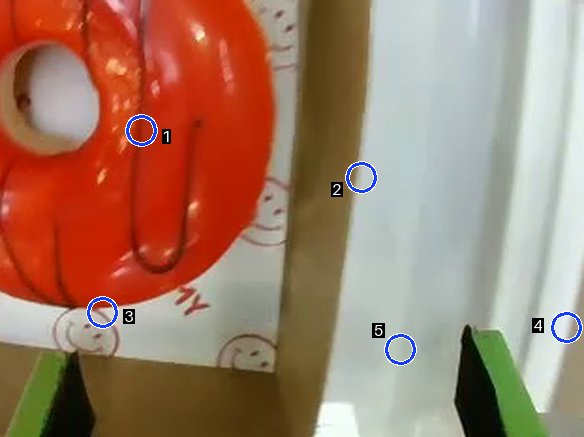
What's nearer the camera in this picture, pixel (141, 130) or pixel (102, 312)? Pixel (141, 130)
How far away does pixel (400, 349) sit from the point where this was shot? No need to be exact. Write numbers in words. Seventeen centimetres
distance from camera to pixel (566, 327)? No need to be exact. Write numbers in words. Fifteen centimetres
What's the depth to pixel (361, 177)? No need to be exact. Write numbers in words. Sixteen centimetres
